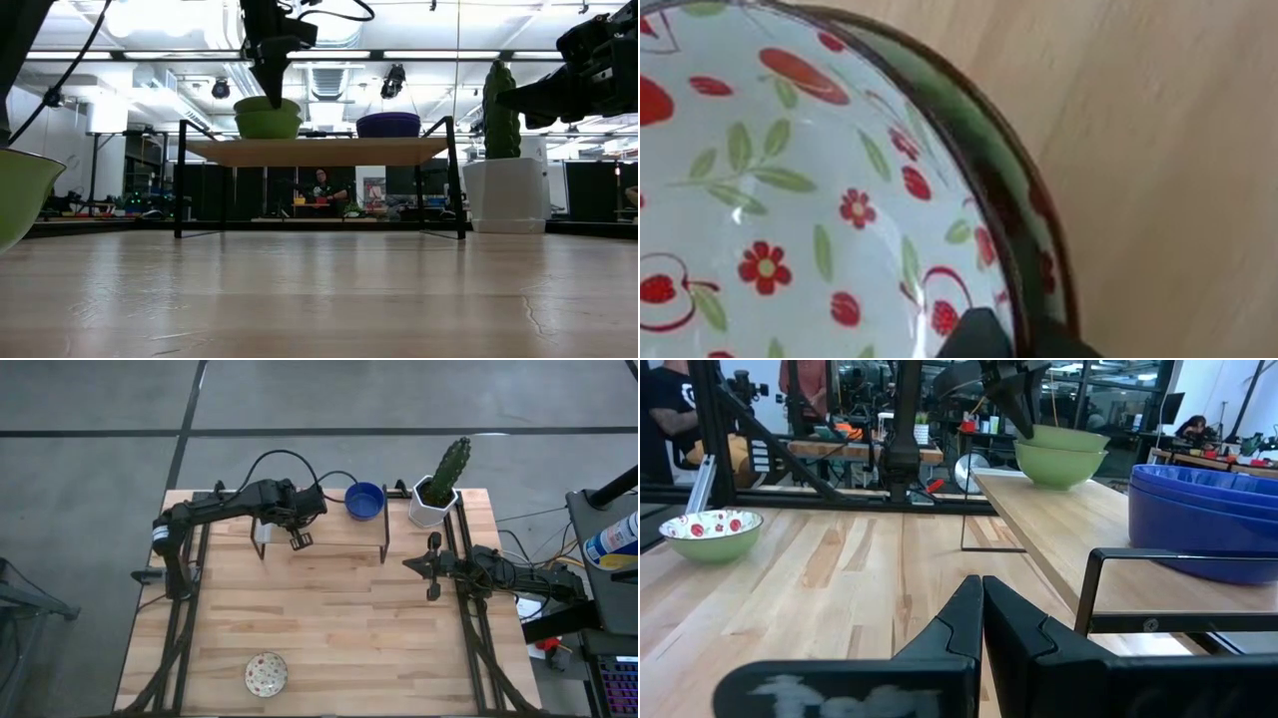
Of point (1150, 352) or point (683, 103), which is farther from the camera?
point (1150, 352)

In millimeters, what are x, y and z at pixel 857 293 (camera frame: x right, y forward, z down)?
(-22, 154, 25)

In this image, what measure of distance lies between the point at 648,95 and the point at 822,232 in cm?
4.6

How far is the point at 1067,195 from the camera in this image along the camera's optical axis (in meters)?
0.355

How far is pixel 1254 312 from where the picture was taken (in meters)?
0.318

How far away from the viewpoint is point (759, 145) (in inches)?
6.04

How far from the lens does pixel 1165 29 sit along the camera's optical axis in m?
0.350

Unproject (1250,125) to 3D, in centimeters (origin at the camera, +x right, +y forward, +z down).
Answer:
(13.6, 33.2, -2.5)

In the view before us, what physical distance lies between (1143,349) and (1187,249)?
5.2 cm

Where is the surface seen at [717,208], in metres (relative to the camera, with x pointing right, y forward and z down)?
(-0.055, 0.160, 0.007)

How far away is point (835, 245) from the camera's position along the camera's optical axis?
0.511 feet

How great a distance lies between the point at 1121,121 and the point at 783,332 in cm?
23.6

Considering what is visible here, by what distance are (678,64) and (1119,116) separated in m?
0.250

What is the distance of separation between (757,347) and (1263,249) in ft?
0.807

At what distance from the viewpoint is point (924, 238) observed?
0.142 meters

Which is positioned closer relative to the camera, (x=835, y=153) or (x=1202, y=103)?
(x=835, y=153)

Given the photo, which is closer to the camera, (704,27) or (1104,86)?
(704,27)

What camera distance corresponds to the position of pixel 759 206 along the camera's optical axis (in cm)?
15.9

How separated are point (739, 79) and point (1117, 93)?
0.244m

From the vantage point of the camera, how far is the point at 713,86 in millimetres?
145

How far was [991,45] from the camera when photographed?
375 mm
